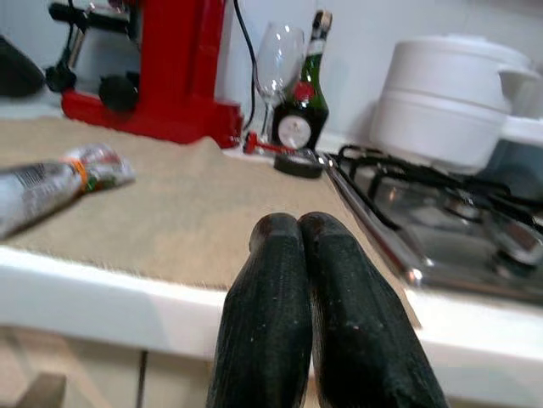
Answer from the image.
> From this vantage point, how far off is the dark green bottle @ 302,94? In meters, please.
~0.588 meters
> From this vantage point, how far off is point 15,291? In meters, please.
~0.167 meters
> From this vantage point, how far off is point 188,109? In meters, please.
~0.494 meters
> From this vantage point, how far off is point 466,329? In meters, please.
~0.194 meters
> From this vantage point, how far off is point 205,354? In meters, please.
~0.181 meters
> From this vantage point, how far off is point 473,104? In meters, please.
~0.473 meters
